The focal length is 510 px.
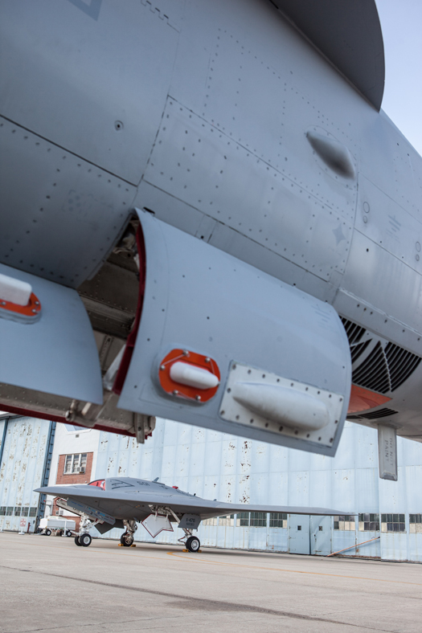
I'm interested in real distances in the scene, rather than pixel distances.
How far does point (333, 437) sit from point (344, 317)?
1235mm

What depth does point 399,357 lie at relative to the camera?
4684 millimetres

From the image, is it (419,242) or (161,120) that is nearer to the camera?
(161,120)

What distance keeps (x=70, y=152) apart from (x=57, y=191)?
0.22 m

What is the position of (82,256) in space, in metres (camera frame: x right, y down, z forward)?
(-0.75, -0.35, 2.94)

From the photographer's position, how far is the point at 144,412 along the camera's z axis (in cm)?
243

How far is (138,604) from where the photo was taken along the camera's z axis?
204 inches

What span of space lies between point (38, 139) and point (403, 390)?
162 inches

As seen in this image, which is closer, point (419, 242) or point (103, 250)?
point (103, 250)

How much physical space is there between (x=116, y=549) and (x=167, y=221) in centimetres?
1786

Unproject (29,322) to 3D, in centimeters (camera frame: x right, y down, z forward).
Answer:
(-90, 3, 250)

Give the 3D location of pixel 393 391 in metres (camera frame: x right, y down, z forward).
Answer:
(1.81, 0.75, 5.05)

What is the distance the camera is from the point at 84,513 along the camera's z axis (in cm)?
1844

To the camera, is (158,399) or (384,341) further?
(384,341)

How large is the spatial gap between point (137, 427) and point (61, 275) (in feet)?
4.89

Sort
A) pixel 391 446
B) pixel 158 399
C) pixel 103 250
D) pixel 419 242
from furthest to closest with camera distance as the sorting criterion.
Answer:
pixel 391 446, pixel 419 242, pixel 103 250, pixel 158 399

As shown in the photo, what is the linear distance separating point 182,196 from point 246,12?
4.81ft

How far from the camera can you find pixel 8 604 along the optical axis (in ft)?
15.5

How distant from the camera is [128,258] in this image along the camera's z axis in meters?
3.28

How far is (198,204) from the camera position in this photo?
3.12m

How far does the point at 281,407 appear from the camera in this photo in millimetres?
2846

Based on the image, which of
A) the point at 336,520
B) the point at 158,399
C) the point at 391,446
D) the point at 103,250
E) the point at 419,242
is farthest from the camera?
the point at 336,520

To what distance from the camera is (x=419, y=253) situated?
4.72 m
